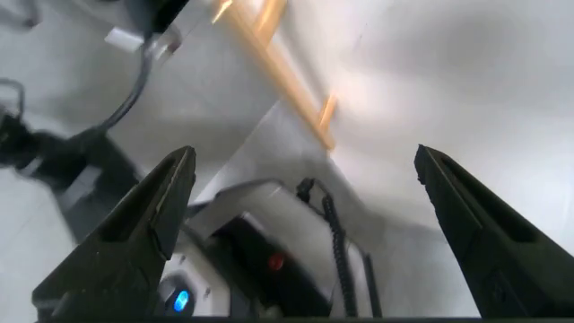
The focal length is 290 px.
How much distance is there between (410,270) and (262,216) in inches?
13.96

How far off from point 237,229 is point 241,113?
0.405 m

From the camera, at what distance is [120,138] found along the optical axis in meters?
0.703

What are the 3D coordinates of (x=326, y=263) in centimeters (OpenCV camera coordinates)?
(7.2, 18.6, 52.5)

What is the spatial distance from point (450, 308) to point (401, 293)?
0.096 meters

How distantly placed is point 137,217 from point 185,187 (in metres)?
0.024

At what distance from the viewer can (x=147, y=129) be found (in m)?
0.727

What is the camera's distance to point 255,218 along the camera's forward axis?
0.602m

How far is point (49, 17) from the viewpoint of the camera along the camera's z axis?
19.13 inches

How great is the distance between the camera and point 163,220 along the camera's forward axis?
91 millimetres

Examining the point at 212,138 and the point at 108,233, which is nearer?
the point at 108,233

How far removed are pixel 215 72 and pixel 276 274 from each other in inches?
19.88

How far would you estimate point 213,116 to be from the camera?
2.733ft

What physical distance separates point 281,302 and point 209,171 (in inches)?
21.38

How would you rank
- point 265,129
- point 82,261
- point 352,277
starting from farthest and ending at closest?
point 265,129 > point 352,277 > point 82,261

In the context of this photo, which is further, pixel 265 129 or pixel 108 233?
pixel 265 129

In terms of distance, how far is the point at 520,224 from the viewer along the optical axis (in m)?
0.080

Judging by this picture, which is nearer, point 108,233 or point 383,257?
point 108,233

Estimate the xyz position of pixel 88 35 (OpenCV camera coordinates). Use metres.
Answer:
(-0.359, -0.225, 0.531)

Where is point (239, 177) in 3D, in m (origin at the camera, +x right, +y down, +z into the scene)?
(-0.149, 0.056, 0.937)

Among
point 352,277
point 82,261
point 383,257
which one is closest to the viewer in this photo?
point 82,261

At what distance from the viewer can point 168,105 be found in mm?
719

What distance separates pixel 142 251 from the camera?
7.9 cm
